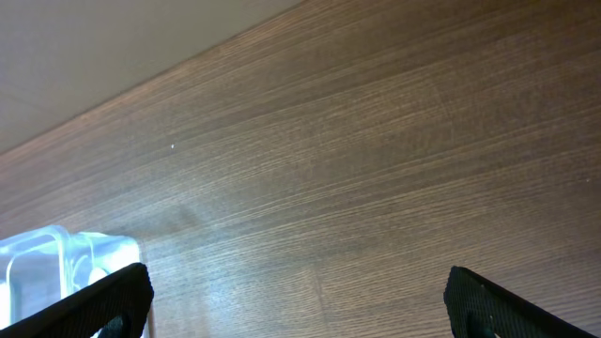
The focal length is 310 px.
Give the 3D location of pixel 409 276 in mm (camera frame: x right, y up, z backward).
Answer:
(102, -99, -276)

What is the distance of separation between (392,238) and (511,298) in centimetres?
22.3

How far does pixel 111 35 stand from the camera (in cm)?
32.9

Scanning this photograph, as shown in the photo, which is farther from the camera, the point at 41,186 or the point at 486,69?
the point at 41,186

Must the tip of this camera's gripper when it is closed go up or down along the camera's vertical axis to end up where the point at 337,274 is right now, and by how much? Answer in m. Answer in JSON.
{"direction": "down", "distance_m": 0.068}

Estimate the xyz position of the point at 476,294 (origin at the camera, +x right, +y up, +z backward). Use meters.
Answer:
(0.047, -0.033, -0.079)

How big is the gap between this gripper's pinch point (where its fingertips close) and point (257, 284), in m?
0.24

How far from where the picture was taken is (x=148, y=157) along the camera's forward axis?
38.4cm

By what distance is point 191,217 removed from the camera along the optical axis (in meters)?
0.35

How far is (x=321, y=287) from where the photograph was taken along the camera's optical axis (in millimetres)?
296

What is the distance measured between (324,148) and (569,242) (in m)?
0.23

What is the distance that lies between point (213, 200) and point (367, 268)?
0.18 metres

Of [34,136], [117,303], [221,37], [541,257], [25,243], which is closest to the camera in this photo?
[117,303]

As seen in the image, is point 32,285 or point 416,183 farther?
point 32,285

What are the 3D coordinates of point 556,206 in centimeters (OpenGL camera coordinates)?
(22.0, -3.3, -25.7)

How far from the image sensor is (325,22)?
1.159 ft

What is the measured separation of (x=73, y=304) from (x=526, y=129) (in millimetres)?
337

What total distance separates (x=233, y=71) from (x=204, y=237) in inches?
7.89

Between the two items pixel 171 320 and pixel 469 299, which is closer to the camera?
pixel 469 299

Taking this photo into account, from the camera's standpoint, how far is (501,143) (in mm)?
278

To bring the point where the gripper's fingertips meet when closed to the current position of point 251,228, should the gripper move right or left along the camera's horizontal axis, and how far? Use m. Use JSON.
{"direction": "left", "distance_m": 0.050}

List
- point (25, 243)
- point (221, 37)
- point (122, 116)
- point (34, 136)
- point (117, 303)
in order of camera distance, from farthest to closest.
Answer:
1. point (34, 136)
2. point (122, 116)
3. point (221, 37)
4. point (25, 243)
5. point (117, 303)

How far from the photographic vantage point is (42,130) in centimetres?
44.3

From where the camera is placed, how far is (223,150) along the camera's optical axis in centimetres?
35.6

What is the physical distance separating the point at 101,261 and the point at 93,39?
258mm

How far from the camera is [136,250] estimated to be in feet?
1.18

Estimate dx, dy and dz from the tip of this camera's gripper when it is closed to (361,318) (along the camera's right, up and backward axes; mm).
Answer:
(59, -105, -185)
